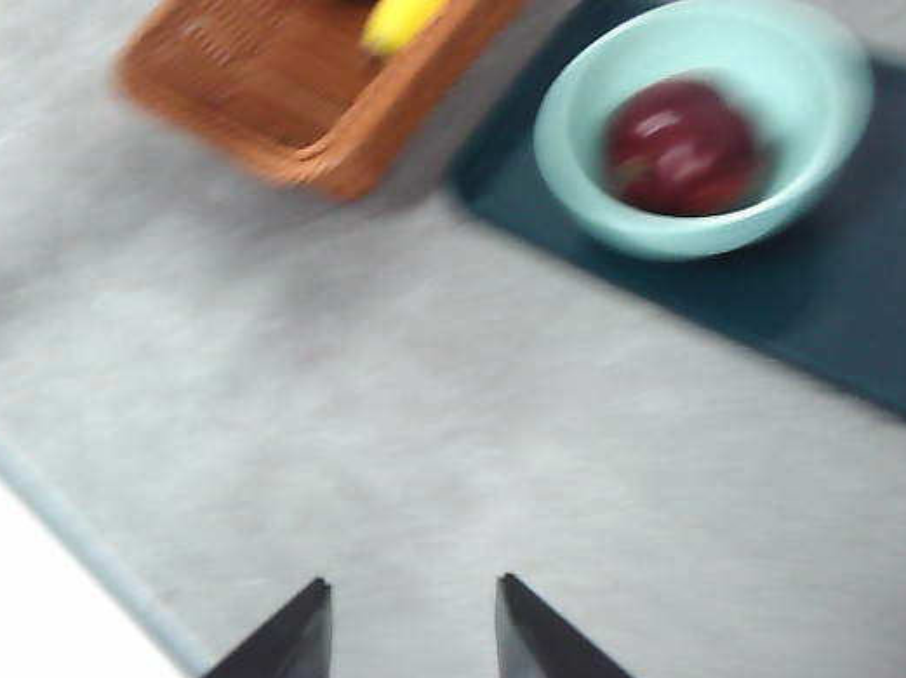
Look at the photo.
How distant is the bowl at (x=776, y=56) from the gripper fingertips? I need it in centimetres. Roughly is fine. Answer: My estimate: 32 cm.
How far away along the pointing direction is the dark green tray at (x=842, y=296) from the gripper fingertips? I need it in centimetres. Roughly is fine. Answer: The dark green tray at (x=842, y=296) is 22 cm ahead.
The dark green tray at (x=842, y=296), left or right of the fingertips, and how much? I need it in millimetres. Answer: About 179 mm right.
